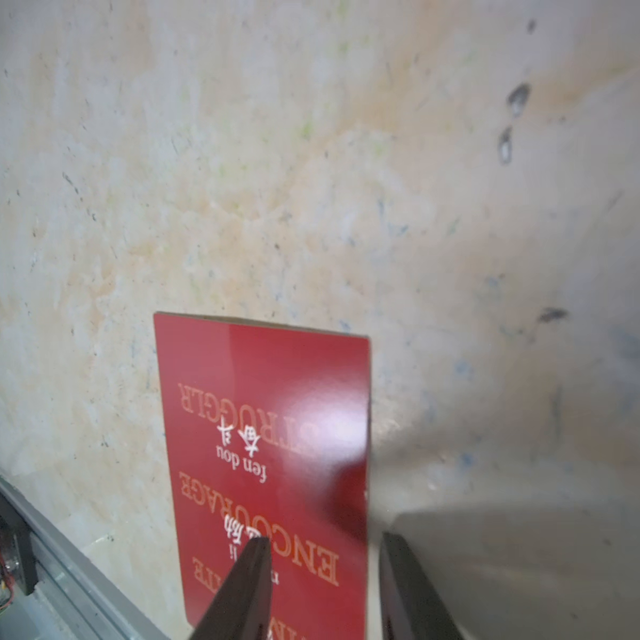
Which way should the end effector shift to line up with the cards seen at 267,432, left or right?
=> Left
